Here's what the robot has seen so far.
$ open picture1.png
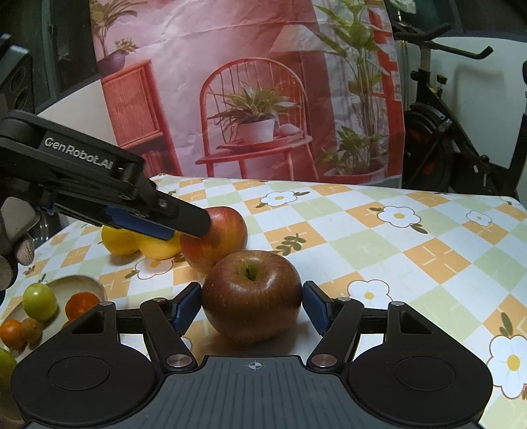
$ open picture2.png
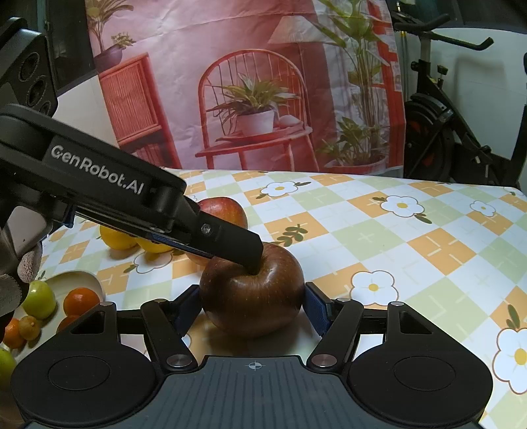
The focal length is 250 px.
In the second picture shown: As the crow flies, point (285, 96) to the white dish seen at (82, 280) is 867 mm.
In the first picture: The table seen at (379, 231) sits 245 mm from the camera.
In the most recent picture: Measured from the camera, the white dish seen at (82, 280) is 222 mm away.
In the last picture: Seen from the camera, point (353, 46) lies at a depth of 729 mm.
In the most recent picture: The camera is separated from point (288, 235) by 254 mm.
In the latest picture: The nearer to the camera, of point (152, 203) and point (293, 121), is point (152, 203).
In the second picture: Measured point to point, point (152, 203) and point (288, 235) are 191 mm apart.
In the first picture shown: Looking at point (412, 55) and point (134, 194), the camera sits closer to point (134, 194).
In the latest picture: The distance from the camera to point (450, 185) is 273 mm.
